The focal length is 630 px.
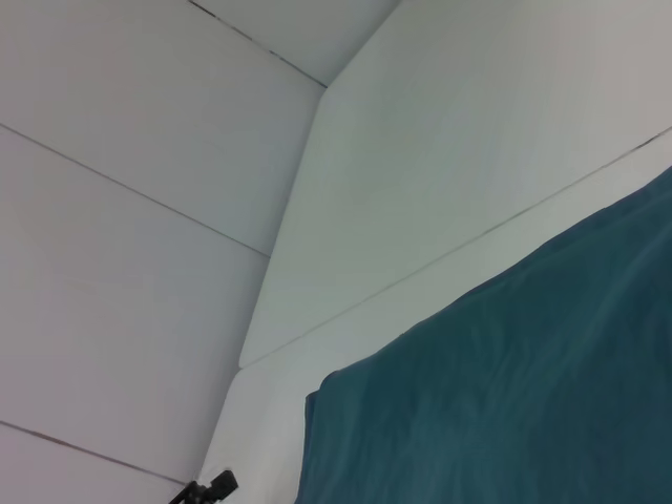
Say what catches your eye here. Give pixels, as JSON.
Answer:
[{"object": "shirt", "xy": [515, 399]}]

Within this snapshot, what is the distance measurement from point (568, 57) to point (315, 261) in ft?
1.382

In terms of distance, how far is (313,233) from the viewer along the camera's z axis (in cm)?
90.5

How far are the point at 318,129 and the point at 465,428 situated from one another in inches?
30.79

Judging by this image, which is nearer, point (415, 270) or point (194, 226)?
point (415, 270)

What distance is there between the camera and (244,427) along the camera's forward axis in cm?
80.3

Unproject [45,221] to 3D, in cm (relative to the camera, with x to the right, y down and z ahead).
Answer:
(-41.7, -4.7, 90.2)

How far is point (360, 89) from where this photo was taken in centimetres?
101.0

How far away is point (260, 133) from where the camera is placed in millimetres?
1110

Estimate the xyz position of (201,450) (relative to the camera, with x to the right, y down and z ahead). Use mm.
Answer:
(-199, 276, 900)

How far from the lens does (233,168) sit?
42.19 inches

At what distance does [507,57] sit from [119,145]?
616 mm

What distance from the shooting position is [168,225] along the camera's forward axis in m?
0.993

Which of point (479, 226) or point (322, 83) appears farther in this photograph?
point (322, 83)

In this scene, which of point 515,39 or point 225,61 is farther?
point 225,61

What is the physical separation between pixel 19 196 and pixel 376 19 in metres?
0.611

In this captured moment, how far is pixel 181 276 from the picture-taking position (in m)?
0.978

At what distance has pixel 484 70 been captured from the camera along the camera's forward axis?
0.659 meters
